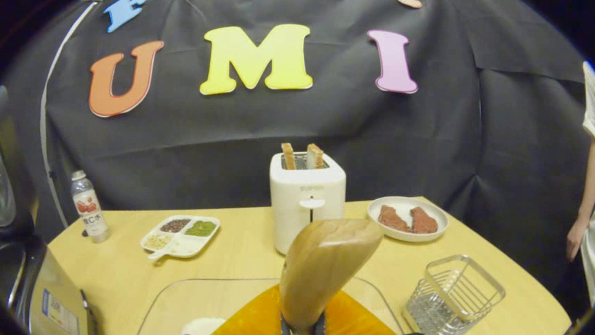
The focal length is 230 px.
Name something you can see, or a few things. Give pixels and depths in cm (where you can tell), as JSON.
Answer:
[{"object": "small bottle", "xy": [88, 206]}, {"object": "little white rice", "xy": [202, 325]}, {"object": "wooden spoon", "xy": [327, 265], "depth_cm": 7.0}, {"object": "white toaster", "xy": [307, 196], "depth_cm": 32.4}, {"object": "clear container", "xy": [158, 309]}, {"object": "divided snack tray", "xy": [180, 236], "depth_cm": 38.6}]

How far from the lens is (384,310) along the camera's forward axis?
214 mm

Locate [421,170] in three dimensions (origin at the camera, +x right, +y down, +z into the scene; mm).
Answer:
(462, -1, 733)

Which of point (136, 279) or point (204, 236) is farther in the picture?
point (204, 236)

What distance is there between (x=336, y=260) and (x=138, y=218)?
625 mm

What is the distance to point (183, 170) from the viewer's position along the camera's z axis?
613mm

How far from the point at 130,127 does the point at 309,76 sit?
0.59 metres

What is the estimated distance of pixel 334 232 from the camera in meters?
0.07

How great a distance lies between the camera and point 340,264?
0.07 meters

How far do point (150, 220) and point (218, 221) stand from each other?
214 millimetres

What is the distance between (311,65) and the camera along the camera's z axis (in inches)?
25.10

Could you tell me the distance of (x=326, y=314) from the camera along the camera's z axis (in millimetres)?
87

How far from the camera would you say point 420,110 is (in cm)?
69.6

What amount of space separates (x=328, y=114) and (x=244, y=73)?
11.81 inches

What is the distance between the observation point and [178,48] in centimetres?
54.2

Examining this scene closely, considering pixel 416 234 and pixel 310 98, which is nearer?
pixel 416 234

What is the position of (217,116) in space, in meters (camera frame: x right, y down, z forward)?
(-0.235, -0.180, 0.614)

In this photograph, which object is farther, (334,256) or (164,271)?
(164,271)
